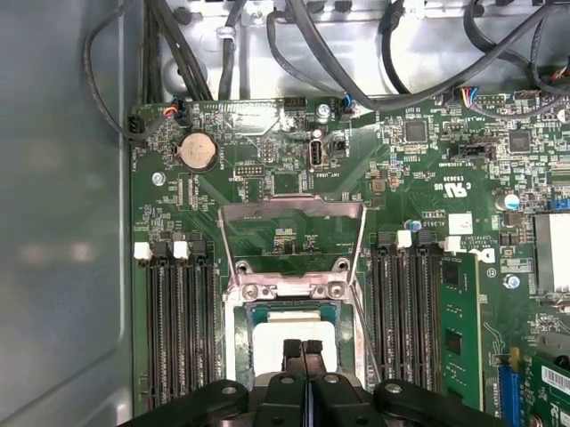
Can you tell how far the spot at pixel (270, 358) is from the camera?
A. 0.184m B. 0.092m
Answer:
A
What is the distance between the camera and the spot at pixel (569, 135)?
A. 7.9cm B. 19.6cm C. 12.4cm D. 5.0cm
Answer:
B
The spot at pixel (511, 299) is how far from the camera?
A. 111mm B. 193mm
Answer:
B
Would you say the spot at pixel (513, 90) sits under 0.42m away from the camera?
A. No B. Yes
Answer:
B
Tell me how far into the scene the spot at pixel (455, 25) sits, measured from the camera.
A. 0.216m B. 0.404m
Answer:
A
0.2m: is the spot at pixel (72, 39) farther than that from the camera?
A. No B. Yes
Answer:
A
